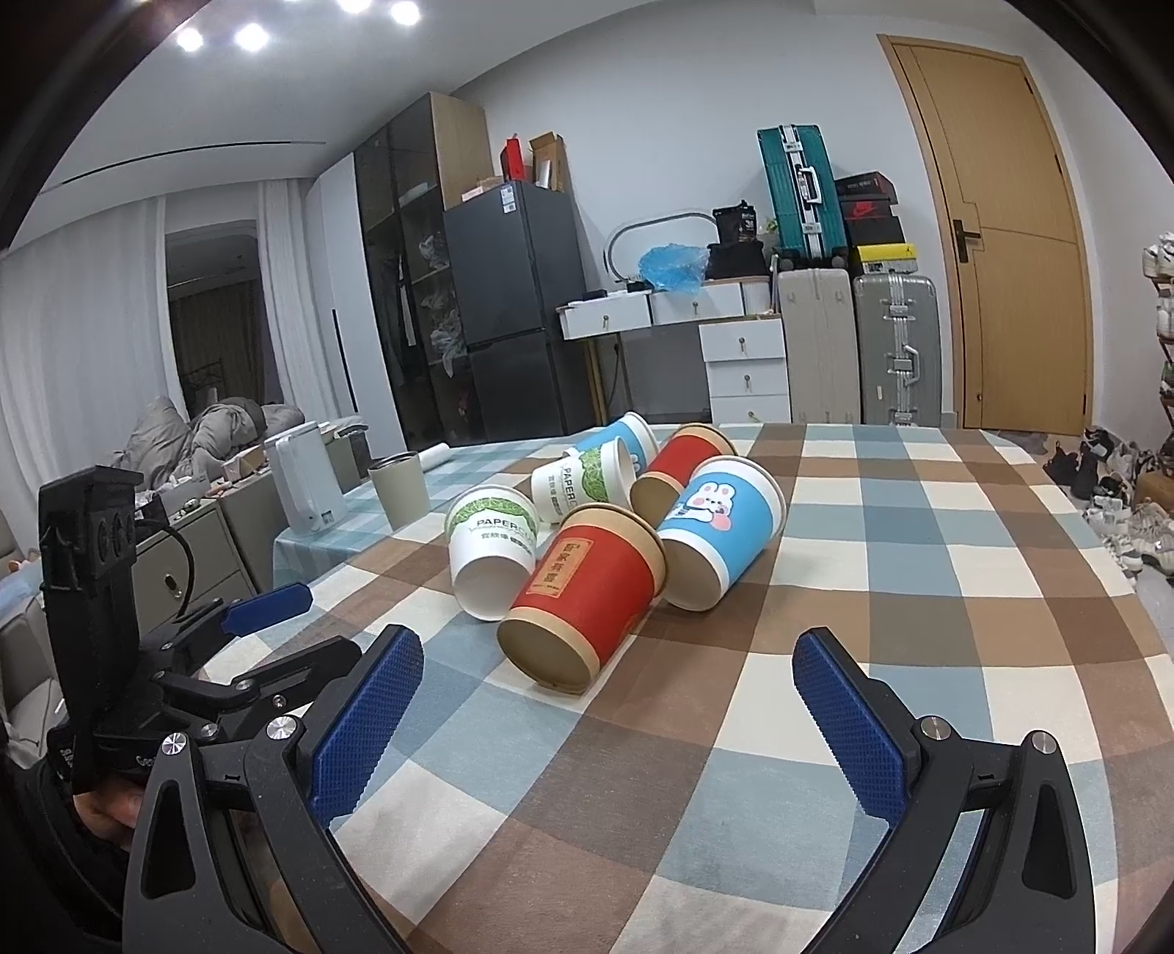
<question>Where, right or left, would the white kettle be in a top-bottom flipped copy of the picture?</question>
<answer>Left</answer>
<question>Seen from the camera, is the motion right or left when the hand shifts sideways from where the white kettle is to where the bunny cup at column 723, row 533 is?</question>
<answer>Right</answer>
